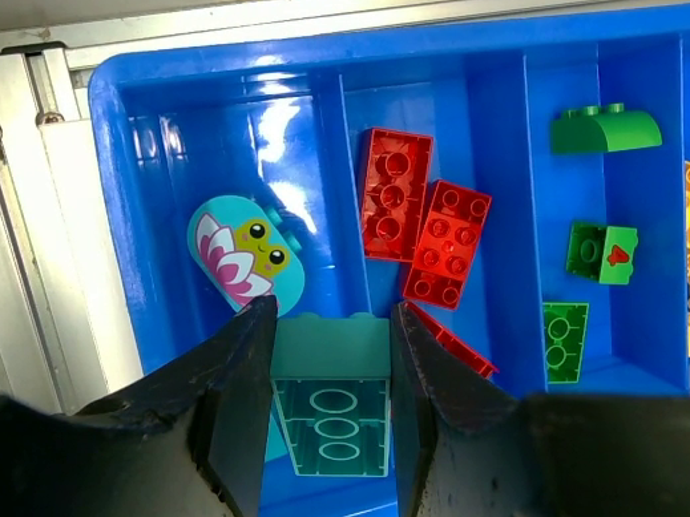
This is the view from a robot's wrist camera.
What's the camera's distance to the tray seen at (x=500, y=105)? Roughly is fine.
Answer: 10 inches.
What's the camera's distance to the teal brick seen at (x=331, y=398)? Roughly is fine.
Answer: 6 inches.
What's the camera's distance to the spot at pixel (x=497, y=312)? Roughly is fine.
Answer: 11 inches.
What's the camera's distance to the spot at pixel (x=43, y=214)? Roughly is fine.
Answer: 10 inches.
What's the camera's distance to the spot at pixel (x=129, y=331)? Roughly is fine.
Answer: 11 inches.
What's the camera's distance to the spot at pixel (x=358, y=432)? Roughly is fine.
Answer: 6 inches.
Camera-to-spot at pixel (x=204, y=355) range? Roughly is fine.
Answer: 4 inches.
